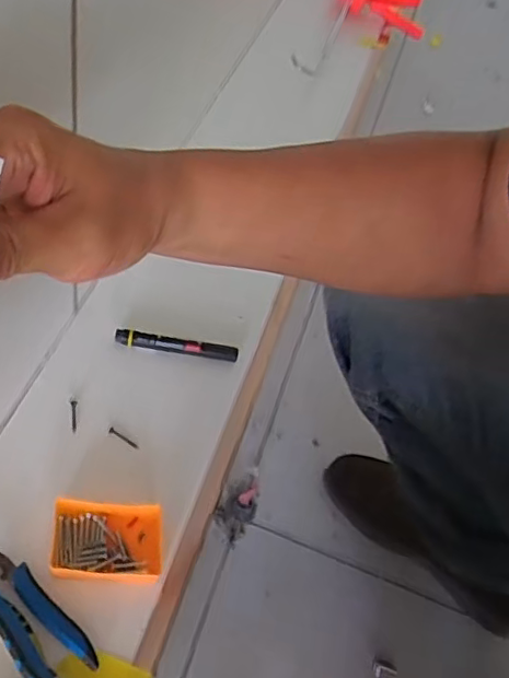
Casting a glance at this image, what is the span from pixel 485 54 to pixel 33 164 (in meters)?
1.364

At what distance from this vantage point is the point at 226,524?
76.3cm

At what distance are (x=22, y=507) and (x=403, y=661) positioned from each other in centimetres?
45.1

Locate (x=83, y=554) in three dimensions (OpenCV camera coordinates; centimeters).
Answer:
(-14.6, 18.5, 51.4)

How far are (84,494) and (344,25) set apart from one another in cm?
87.2

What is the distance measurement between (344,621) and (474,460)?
1.027ft

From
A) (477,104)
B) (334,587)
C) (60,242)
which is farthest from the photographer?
(477,104)

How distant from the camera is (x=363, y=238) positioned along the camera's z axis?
14.43 inches

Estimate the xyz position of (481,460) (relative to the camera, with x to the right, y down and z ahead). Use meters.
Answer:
(0.164, 0.094, 0.517)

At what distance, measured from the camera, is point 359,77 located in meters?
1.020

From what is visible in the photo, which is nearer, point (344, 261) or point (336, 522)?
point (344, 261)

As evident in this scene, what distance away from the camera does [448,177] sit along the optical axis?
0.366m

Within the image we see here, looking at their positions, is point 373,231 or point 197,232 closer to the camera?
point 197,232

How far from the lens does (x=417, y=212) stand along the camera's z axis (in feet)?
1.209

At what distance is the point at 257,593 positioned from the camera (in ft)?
2.383

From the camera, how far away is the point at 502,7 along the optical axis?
1.461 meters

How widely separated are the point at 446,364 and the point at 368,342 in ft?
0.189

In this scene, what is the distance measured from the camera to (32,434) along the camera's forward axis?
561 millimetres

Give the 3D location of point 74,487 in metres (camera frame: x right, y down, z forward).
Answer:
(-0.167, 0.139, 0.560)

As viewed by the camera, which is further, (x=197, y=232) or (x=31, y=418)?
(x=31, y=418)

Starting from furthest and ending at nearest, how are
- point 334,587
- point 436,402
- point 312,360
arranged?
point 312,360 > point 334,587 > point 436,402

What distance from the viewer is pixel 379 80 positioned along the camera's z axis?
1068mm

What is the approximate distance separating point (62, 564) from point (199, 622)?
0.259m
